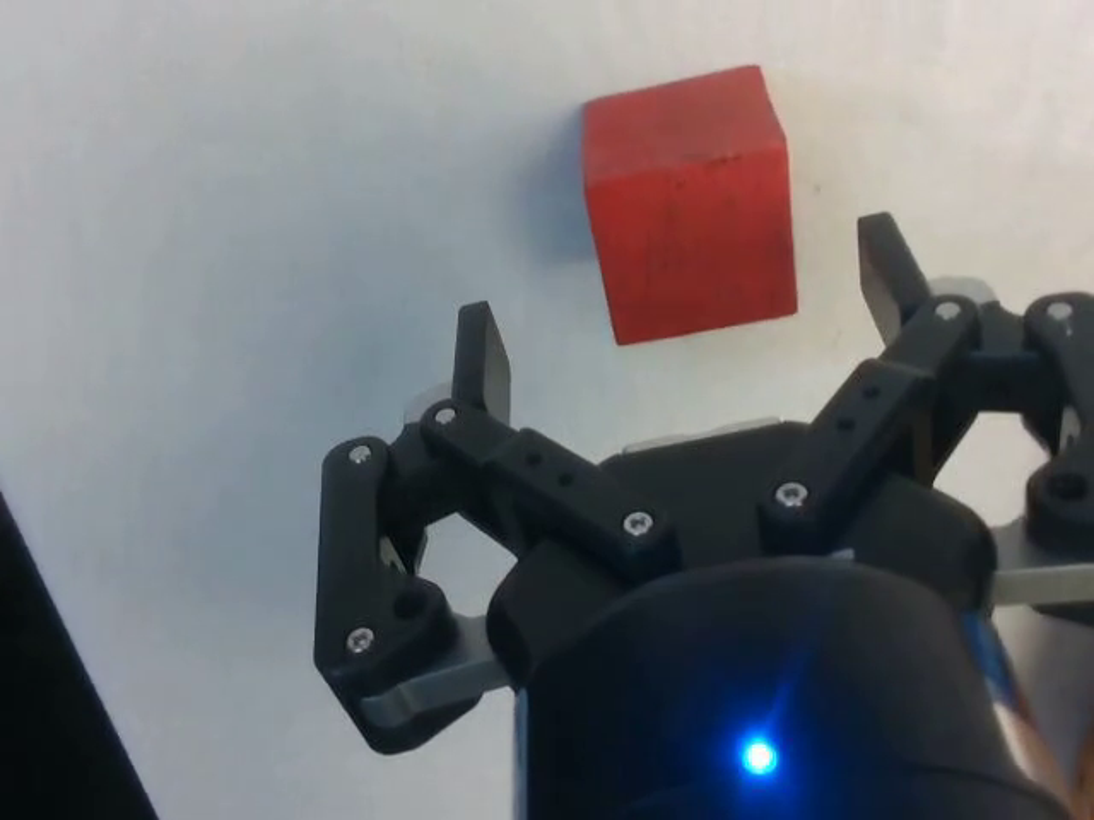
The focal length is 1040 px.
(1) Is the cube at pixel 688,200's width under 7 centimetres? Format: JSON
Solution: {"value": true}
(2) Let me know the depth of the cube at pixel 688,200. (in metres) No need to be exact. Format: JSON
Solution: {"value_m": 0.25}
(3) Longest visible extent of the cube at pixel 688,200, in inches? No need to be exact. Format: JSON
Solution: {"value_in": 3}
